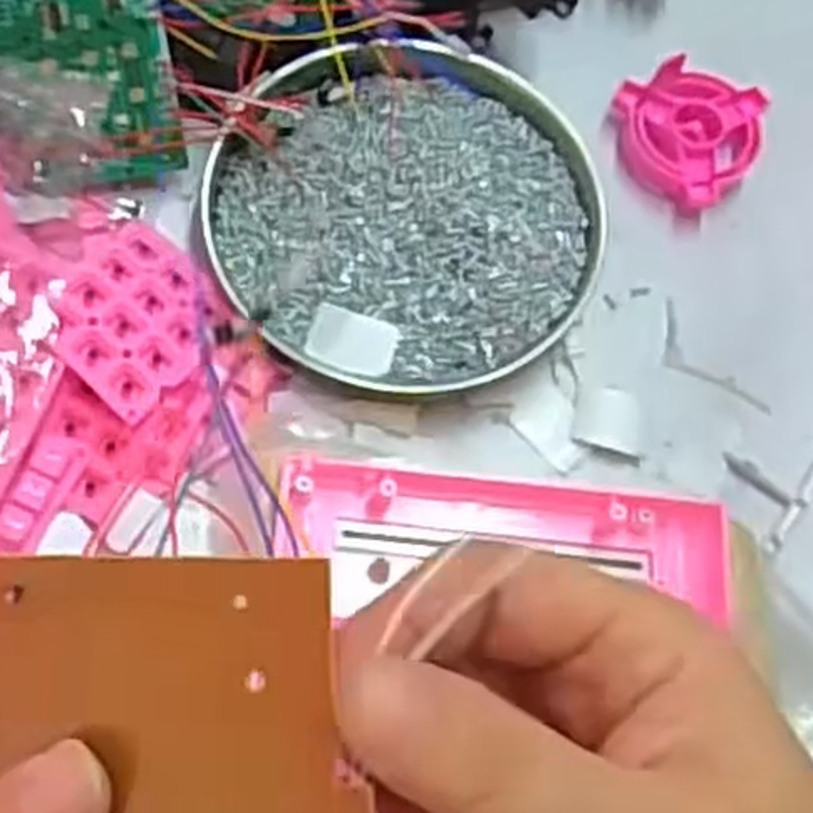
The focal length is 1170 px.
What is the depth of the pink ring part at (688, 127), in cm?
43.3
